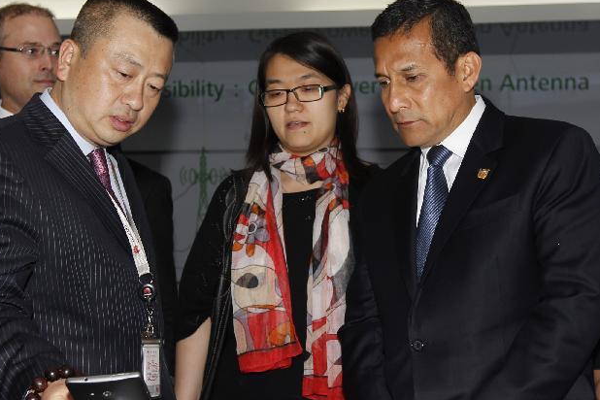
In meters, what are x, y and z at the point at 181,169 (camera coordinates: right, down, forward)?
(-0.71, -0.18, 5.75)

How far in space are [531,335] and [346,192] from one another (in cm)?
114

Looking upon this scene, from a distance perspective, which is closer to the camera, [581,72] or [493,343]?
[493,343]

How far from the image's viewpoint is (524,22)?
17.7 feet

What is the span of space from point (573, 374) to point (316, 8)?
12.3 ft

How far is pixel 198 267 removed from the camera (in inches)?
131

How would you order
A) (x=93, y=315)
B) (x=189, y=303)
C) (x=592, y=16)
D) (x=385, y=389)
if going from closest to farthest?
(x=93, y=315)
(x=385, y=389)
(x=189, y=303)
(x=592, y=16)

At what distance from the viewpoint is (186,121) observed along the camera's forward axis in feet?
18.9

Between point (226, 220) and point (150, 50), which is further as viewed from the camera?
point (226, 220)

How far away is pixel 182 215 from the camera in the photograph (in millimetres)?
5758

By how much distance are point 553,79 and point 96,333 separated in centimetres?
411

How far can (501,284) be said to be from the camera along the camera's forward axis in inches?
91.5

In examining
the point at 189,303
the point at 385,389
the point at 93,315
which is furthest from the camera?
the point at 189,303

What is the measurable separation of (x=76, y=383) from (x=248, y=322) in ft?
5.37

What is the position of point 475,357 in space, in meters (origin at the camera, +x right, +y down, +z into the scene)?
(0.43, 0.38, 2.30)

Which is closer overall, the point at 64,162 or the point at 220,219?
the point at 64,162

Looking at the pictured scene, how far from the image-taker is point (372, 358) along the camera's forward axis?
8.49ft

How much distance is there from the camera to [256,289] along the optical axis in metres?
3.20

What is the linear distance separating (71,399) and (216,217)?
169cm

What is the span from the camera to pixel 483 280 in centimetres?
232

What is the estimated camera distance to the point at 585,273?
228 centimetres

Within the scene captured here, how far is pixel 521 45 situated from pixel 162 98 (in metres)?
2.16

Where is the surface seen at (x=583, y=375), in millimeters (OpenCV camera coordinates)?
(713, 440, 2373)
